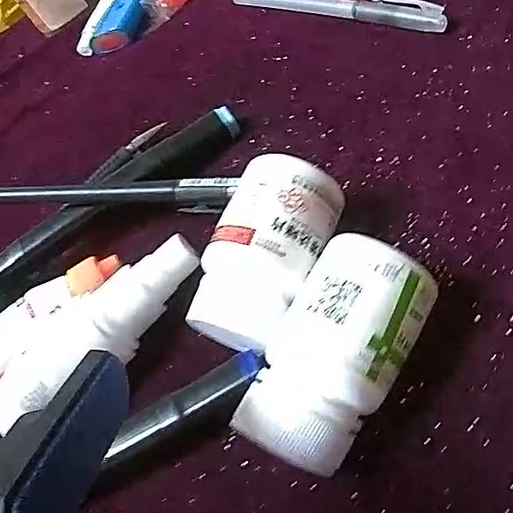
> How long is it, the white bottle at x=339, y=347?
0.058 meters.
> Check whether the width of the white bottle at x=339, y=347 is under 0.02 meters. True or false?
False.
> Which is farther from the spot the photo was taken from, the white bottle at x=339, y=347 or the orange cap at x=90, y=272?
The orange cap.
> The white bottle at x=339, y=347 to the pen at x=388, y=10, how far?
0.167 meters.
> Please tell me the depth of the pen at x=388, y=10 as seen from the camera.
0.234 meters.
